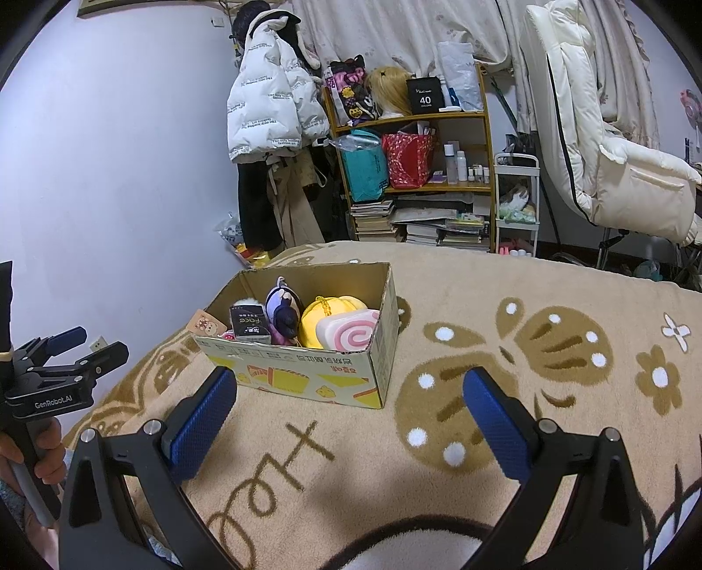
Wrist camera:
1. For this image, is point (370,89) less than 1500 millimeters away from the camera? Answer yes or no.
Yes
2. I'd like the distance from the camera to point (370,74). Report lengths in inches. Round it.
About 37 inches
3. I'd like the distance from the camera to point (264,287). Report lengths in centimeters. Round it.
About 43 centimeters
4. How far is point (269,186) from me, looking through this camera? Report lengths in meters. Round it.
About 1.17 meters
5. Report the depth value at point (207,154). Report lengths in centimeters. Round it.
About 115 centimeters
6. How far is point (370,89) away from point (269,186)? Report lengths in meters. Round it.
About 0.67 meters
